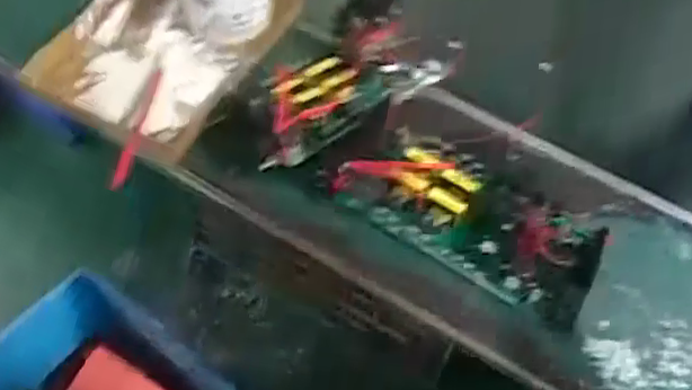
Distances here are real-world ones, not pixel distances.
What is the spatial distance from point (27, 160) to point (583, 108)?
114.6 cm

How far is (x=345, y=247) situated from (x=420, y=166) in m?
0.12

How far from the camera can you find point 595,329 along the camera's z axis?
74.8 centimetres

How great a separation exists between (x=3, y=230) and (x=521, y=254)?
1343 mm

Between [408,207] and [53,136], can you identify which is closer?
[408,207]

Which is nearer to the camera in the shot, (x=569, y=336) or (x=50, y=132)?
(x=569, y=336)

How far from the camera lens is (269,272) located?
1607 millimetres

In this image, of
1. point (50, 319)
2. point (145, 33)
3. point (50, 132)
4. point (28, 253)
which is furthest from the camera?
point (28, 253)

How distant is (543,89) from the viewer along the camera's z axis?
3.675 ft

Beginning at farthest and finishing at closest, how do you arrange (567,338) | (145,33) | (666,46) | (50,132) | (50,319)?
(50,132) > (50,319) > (666,46) > (145,33) > (567,338)

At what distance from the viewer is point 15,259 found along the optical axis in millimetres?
1748

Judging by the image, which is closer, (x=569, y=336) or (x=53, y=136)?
(x=569, y=336)

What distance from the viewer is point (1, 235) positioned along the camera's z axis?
5.576 ft

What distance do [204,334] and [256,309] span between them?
0.13 meters

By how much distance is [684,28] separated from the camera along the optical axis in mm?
1127

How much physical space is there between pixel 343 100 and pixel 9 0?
2.403 feet

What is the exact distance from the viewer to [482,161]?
838 mm

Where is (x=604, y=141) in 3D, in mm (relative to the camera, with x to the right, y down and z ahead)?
(459, -95, 1290)

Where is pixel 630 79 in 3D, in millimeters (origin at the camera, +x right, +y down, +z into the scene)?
(460, -187, 1175)

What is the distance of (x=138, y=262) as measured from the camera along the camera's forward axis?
1718mm

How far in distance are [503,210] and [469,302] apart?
0.374 ft

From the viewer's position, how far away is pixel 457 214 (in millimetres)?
785

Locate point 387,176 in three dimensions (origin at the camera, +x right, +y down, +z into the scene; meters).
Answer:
(0.045, -0.020, 0.787)
